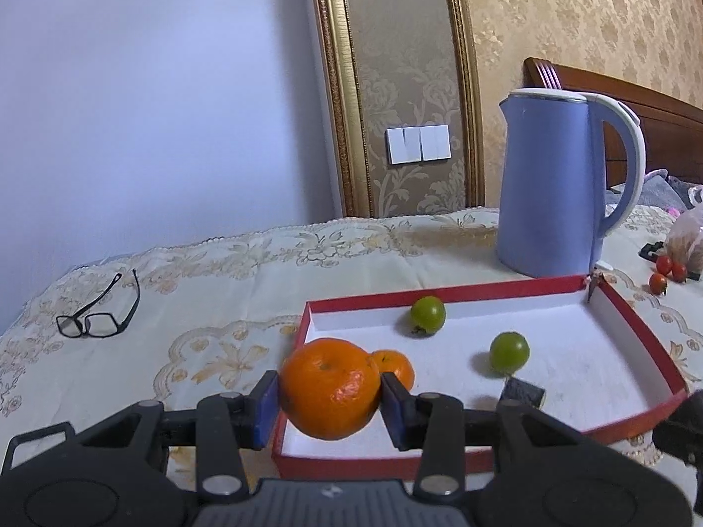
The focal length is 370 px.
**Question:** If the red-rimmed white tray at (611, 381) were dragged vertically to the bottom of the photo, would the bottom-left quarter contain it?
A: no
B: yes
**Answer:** A: no

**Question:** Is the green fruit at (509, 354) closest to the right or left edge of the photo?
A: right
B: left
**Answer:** A: right

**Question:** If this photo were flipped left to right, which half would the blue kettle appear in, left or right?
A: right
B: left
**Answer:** B: left

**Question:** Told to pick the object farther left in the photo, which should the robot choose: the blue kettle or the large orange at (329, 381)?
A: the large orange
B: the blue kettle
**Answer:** A: the large orange

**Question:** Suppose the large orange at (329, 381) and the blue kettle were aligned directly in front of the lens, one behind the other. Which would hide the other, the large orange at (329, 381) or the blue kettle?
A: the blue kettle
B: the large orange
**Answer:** B: the large orange

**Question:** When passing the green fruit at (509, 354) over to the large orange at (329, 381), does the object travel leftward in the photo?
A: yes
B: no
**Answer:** A: yes

